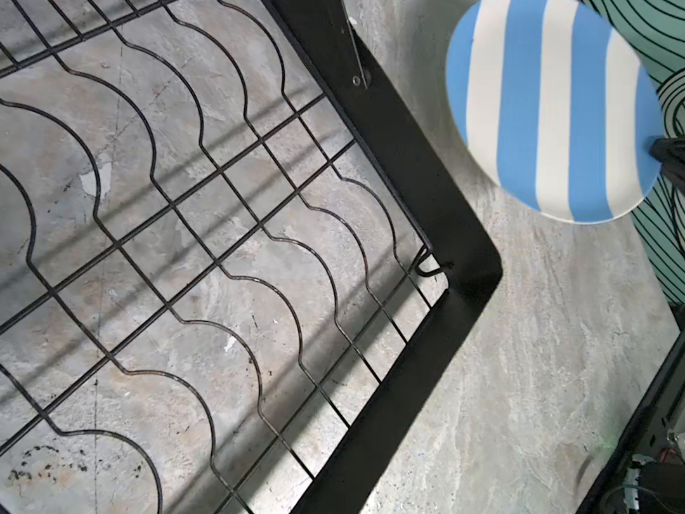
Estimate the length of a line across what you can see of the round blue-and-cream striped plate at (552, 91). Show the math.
Physical size ≈ 20.6 cm
Opposite edges: (464, 15), (645, 196)
Size in the image = √((645 - 464)² + (196 - 15)²) = 256 px
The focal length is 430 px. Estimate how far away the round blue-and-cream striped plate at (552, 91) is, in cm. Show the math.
Depth = focal length × physical size / size in the image = 430 × 20.6 / 256 = 34.6 cm
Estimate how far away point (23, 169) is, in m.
0.21
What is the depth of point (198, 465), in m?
0.23
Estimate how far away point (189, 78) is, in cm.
25.6
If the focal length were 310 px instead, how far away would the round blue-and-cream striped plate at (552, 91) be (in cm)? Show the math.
Depth = focal length × physical size / size in the image = 310 × 20.6 / 256 = 24.9 cm
